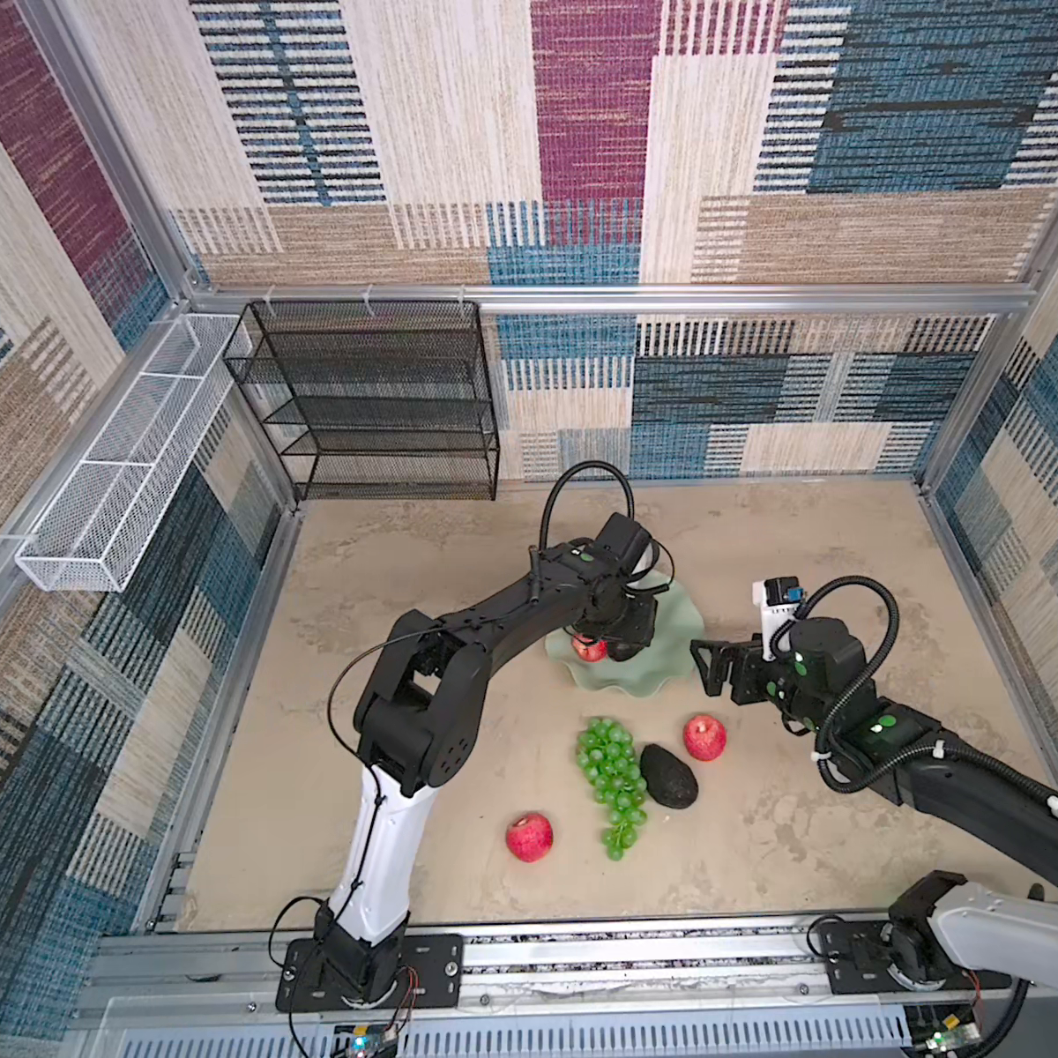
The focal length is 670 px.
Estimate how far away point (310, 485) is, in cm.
112.4
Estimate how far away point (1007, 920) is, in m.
0.573
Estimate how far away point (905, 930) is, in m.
0.666
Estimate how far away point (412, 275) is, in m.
0.951
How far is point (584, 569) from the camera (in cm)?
71.7
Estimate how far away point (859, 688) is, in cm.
62.9
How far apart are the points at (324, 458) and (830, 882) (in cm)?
102.2
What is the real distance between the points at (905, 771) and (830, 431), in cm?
75.7
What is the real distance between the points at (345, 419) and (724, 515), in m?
0.683
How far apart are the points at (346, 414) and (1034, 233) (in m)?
1.074
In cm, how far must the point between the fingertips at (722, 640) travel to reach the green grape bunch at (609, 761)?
21.4
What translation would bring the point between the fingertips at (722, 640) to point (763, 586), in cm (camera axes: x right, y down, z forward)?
2.7, -7.4, -9.2
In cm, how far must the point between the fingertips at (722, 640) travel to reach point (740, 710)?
15.7
